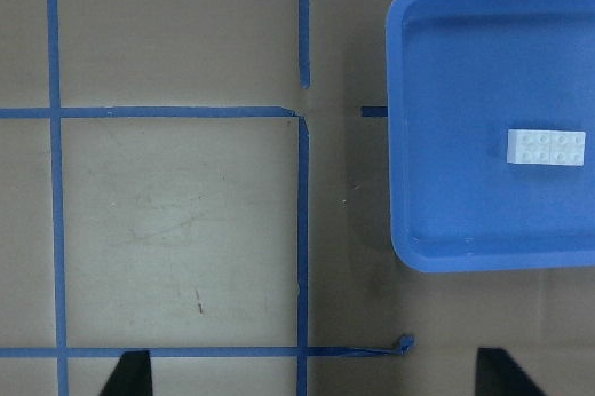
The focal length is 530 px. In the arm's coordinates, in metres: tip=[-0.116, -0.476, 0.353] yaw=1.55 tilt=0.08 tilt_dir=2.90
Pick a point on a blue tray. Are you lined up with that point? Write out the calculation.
Blue tray: at (490, 58)
Where the gripper would land: (284, 210)
Gap right in the image: about 0.202 m
Gap up in the image: about 0.145 m
Image right, in the arm's axes = (cos(yaw), sin(yaw)) = (cos(1.55), sin(1.55)) = (0.021, 1.000)
Image up, in the arm's axes = (-sin(yaw), cos(yaw)) = (-1.000, 0.021)
Move = gap right * image right + gap up * image up = 0.202 * (0.021, 1.000) + 0.145 * (-1.000, 0.021) = (-0.141, 0.205) m
New position = tip + move = (-0.116, -0.476) + (-0.141, 0.205) = (-0.257, -0.271) m
Length of the move = sqrt((-0.141)^2 + 0.205^2) = 0.249 m
Lined up (within 0.02 m)? 0.249 >= 0.02, so no
